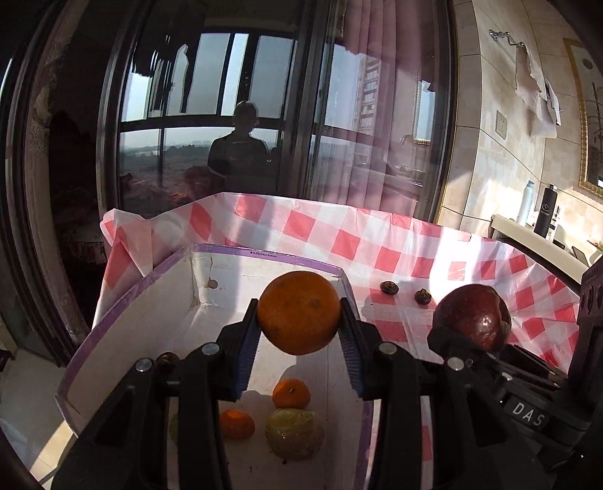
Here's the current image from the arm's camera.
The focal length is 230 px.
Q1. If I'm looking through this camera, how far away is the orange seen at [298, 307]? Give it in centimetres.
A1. 9.9

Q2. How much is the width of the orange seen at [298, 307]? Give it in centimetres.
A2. 3.9

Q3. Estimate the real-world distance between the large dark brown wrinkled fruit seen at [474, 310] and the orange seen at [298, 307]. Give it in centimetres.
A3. 11.8

